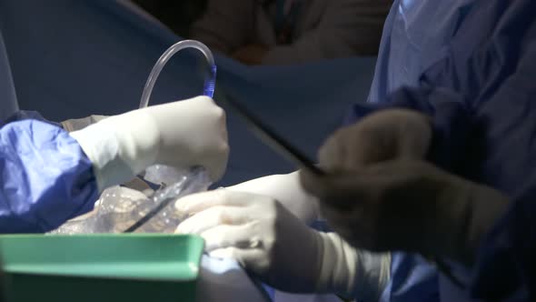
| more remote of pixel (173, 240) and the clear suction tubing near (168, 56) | clear suction tubing near (168, 56) |
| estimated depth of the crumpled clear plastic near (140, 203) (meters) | 0.933 |
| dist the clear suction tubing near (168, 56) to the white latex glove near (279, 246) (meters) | 0.285 |
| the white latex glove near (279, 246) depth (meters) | 0.846 |
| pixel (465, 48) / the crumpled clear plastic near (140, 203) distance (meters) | 0.361 |
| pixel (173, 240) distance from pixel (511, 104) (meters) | 0.311 |
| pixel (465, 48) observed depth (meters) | 0.870 |
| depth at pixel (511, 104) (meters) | 0.777 |
